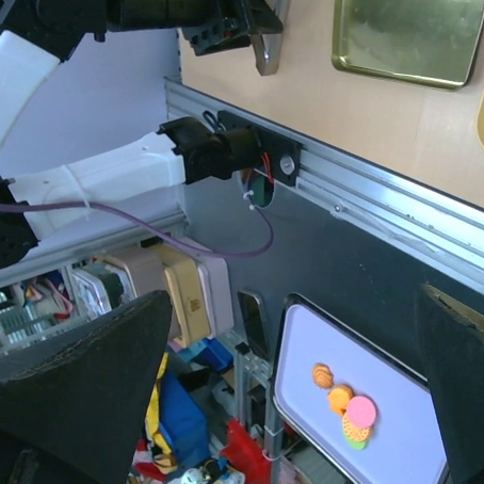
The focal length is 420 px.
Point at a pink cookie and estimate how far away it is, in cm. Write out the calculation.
Location: (361, 413)
Edge pixels: (347, 404), (376, 418)
Apparent size = √((376 − 347)² + (418 − 404)²) = 32 px
Real size ≈ 4.5 cm
Depth = focal length × real size / apparent size = 420 × 4.5 / 32 = 59.1 cm
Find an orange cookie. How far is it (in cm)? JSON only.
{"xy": [340, 394], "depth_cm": 62.1}
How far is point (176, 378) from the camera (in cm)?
203.7
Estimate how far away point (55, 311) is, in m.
2.256
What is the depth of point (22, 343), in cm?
218.2
